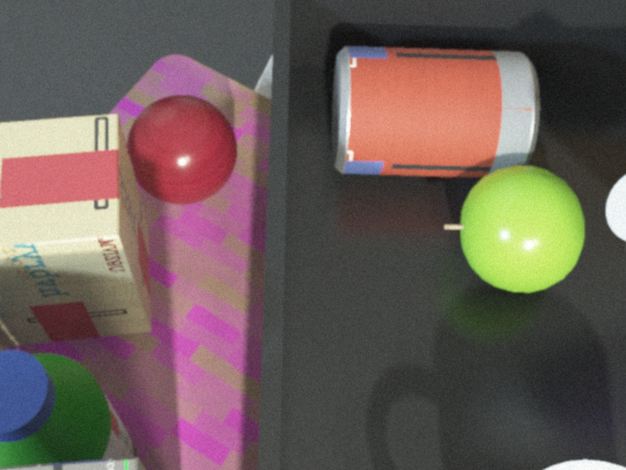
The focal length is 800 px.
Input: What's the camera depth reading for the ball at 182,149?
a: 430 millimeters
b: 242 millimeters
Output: a: 430 millimeters
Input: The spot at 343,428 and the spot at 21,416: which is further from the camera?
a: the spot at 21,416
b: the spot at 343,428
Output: b: the spot at 343,428
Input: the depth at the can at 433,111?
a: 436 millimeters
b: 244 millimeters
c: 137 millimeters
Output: a: 436 millimeters
